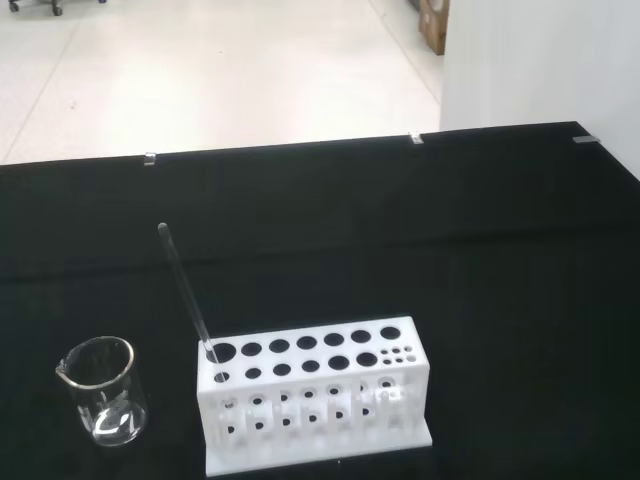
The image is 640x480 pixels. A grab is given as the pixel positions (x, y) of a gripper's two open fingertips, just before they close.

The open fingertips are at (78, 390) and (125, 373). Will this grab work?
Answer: No

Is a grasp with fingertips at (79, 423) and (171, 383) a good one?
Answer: No

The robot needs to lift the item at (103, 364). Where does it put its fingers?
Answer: [[55, 399], [147, 365]]

